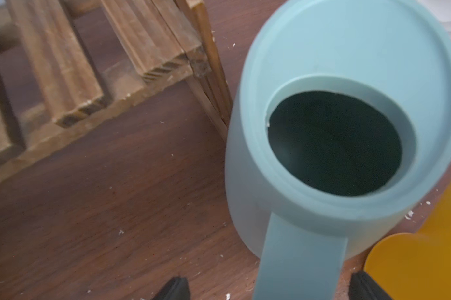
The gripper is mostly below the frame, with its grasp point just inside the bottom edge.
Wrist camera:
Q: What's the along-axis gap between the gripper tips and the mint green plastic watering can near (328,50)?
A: Still 3.2cm.
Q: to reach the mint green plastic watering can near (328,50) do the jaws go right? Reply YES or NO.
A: YES
